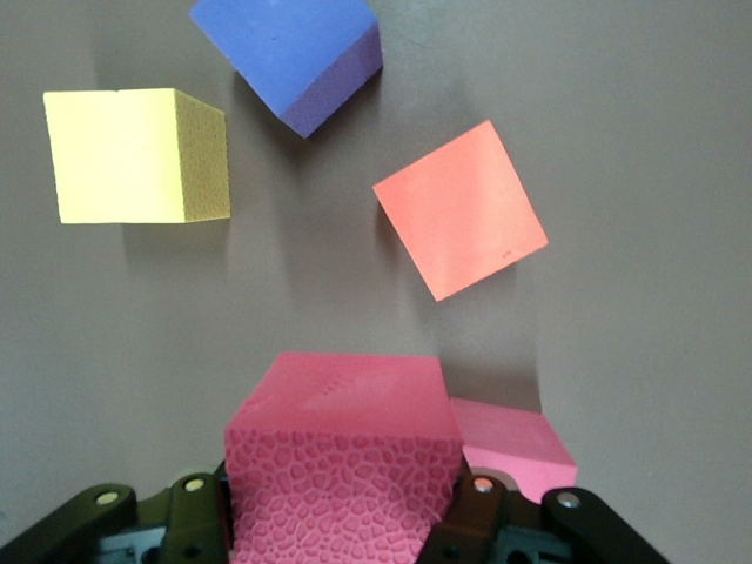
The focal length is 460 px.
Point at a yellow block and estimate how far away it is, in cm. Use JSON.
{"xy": [139, 155], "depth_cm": 20.9}
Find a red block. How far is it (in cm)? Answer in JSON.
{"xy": [343, 447], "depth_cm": 11.2}
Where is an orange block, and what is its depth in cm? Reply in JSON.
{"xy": [458, 208], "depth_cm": 20.7}
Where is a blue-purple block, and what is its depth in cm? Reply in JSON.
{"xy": [303, 53], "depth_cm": 19.8}
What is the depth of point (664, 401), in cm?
28.1
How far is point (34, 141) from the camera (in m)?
0.272
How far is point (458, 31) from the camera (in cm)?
24.9
